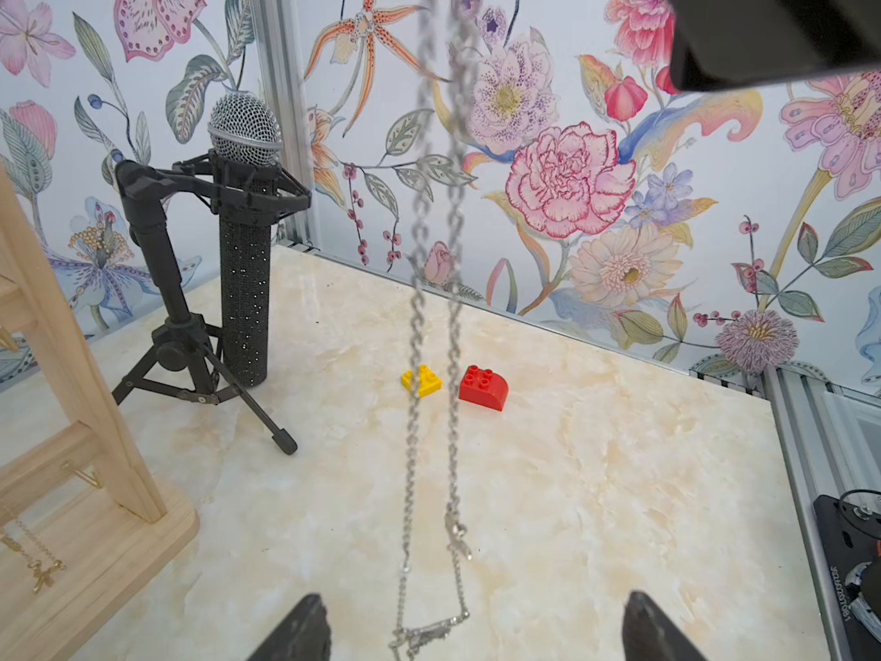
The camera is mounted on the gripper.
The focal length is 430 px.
### Should the hand be moved left or right to match up with the stand at [182, 348]?
Going by the photo, left.

